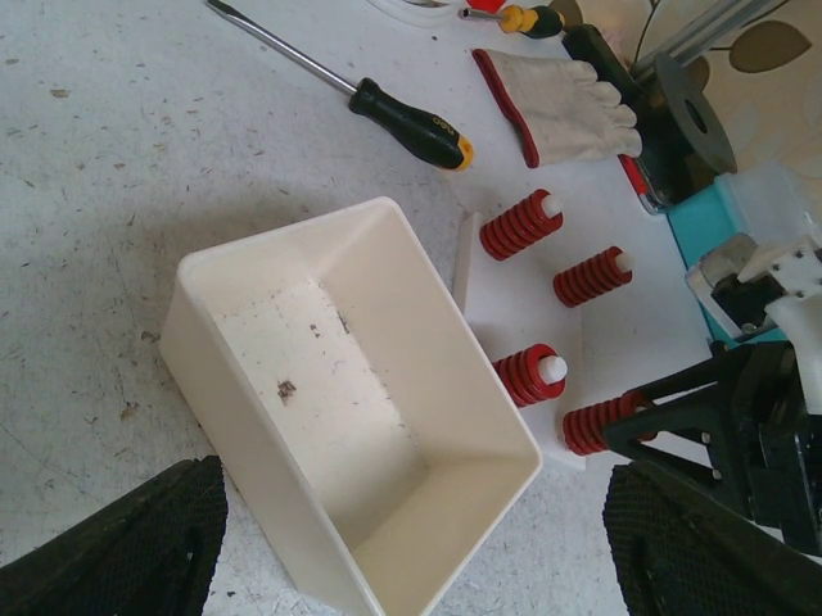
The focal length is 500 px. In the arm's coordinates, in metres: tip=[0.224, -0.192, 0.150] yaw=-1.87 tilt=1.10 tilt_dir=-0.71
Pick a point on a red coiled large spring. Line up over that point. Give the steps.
Red coiled large spring: at (518, 371)
Spot straight below the gripper: (199, 541)
Offset right in the picture ≈ 0.142 m
Offset up in the picture ≈ 0.092 m
Picture right, in the arm's axes = (cos(yaw), sin(yaw)) = (cos(-1.87), sin(-1.87)) = (-0.295, -0.956)
Picture up, in the arm's axes = (-sin(yaw), cos(yaw)) = (0.956, -0.295)
Move = offset right × picture right + offset up × picture up = 0.142 × (-0.295, -0.956) + 0.092 × (0.956, -0.295) = (0.046, -0.163) m
New position = tip + move = (0.224, -0.192) + (0.046, -0.163) = (0.270, -0.355) m
Distance to move = √(0.046² + (-0.163)²) = 0.169 m
Lined up before the move (within 0.02 m)? 0.169 ≥ 0.02, so no
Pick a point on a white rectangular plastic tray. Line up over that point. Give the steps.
White rectangular plastic tray: at (347, 397)
Spot straight below the gripper: (199, 541)
Offset right in the picture ≈ 0.060 m
Offset up in the picture ≈ 0.073 m
Picture right, in the arm's axes = (cos(yaw), sin(yaw)) = (cos(-1.87), sin(-1.87)) = (-0.295, -0.956)
Picture up, in the arm's axes = (-sin(yaw), cos(yaw)) = (0.956, -0.295)
Move = offset right × picture right + offset up × picture up = 0.060 × (-0.295, -0.956) + 0.073 × (0.956, -0.295) = (0.052, -0.079) m
New position = tip + move = (0.224, -0.192) + (0.052, -0.079) = (0.276, -0.271) m
Distance to move = √(0.052² + (-0.079)²) = 0.095 m
Lined up before the move (within 0.02 m)? 0.095 ≥ 0.02, so no
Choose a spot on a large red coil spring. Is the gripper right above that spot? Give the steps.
Large red coil spring: at (523, 225)
Spot straight below the gripper: (199, 541)
Offset right in the picture ≈ 0.159 m
Offset up in the picture ≈ 0.203 m
Picture right, in the arm's axes = (cos(yaw), sin(yaw)) = (cos(-1.87), sin(-1.87)) = (-0.295, -0.956)
Picture up, in the arm's axes = (-sin(yaw), cos(yaw)) = (0.956, -0.295)
Move = offset right × picture right + offset up × picture up = 0.159 × (-0.295, -0.956) + 0.203 × (0.956, -0.295) = (0.147, -0.212) m
New position = tip + move = (0.224, -0.192) + (0.147, -0.212) = (0.371, -0.404) m
Distance to move = √(0.147² + (-0.212)²) = 0.258 m
Lined up (within 0.02 m)? 0.258 ≥ 0.02, so no
